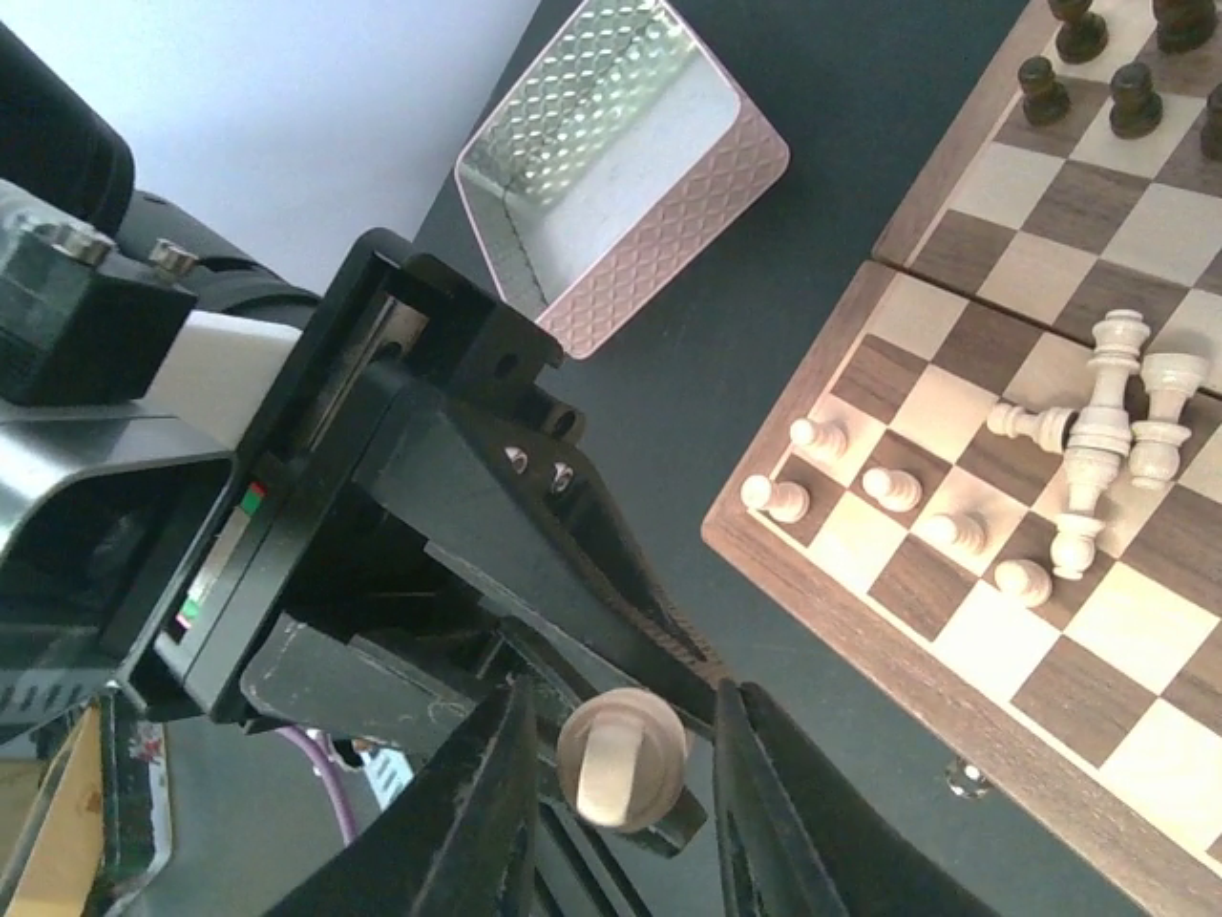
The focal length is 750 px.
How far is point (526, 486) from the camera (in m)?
0.13
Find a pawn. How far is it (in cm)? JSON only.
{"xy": [1135, 115], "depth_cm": 25.4}
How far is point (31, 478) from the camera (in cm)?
7.3
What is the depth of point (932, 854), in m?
0.28
